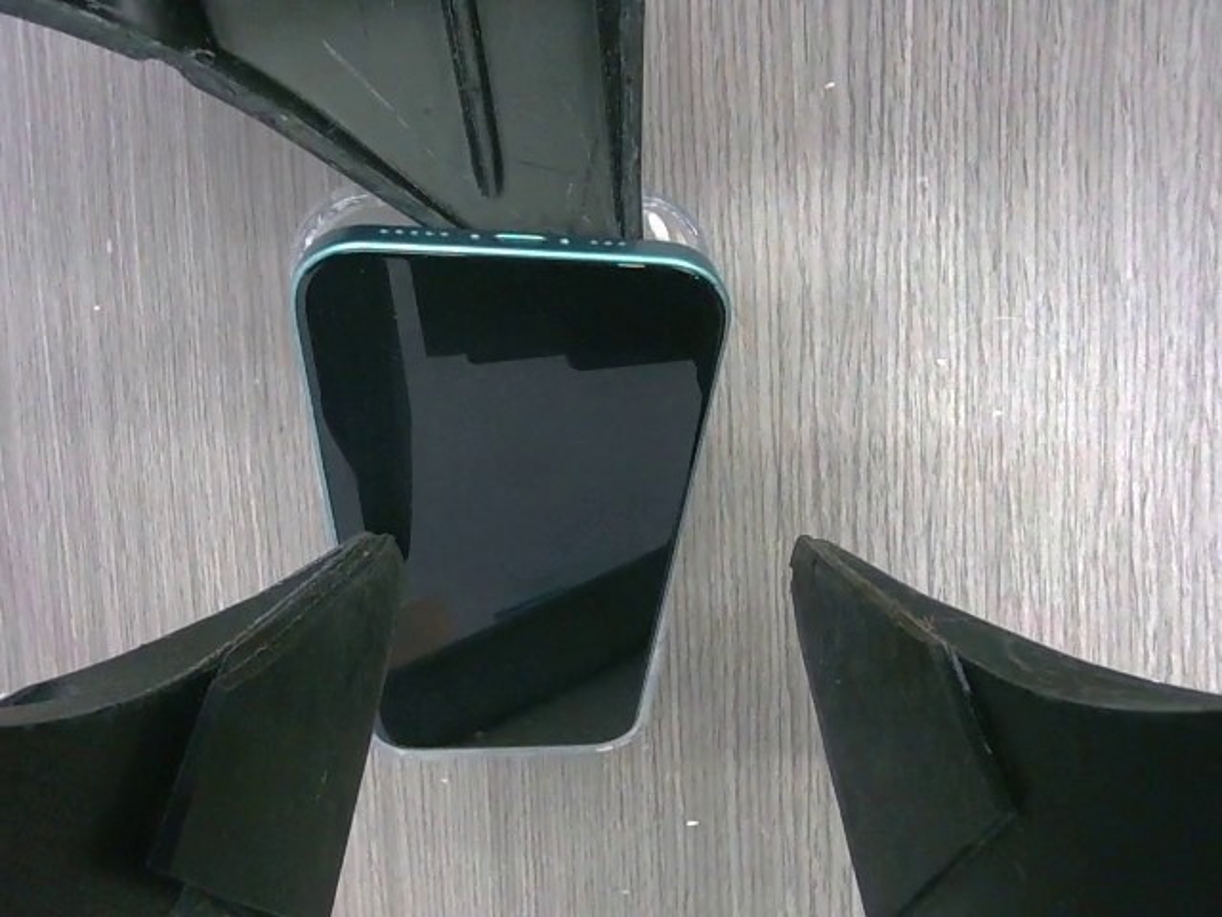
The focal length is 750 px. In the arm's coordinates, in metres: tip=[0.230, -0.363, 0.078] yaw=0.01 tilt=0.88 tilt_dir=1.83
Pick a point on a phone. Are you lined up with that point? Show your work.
Phone: pixel (510, 383)
Going straight down, the gripper lands at: (595, 554)
Error right in the picture ≈ -0.005 m
Error up in the picture ≈ 0.032 m
Picture right, in the arm's axes = (cos(yaw), sin(yaw)) = (cos(0.01), sin(0.01)) = (1.000, 0.010)
Picture up, in the arm's axes = (-sin(yaw), cos(yaw)) = (-0.010, 1.000)
Move = error right × picture right + error up × picture up = -0.005 × (1.000, 0.010) + 0.032 × (-0.010, 1.000) = (-0.005, 0.032) m
New position = tip + move = (0.230, -0.363) + (-0.005, 0.032) = (0.225, -0.331) m
Distance to move = √((-0.005)² + 0.032²) = 0.032 m
Lined up (within 0.02 m)? 0.032 ≥ 0.02, so no
